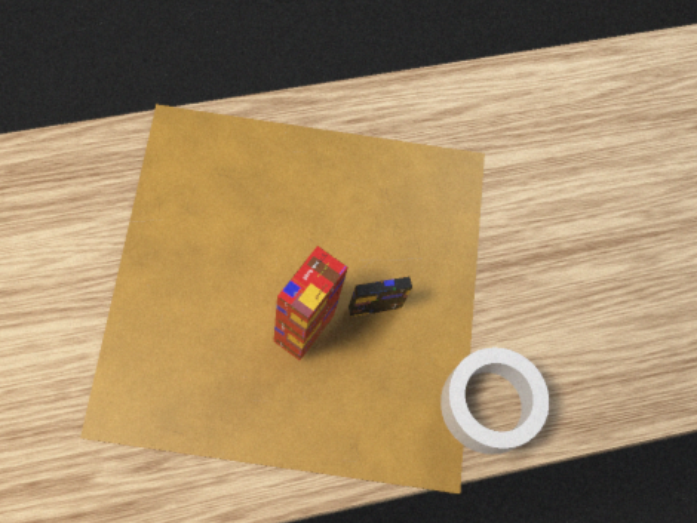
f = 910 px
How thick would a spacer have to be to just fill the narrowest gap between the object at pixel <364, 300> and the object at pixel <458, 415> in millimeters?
94

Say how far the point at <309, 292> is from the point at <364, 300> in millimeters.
134

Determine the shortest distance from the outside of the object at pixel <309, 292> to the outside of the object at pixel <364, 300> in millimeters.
19

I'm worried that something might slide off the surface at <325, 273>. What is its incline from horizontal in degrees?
0

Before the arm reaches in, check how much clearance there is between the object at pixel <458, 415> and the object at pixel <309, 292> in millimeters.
149

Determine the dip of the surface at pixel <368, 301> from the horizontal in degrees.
89

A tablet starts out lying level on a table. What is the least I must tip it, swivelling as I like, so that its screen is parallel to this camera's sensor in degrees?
21

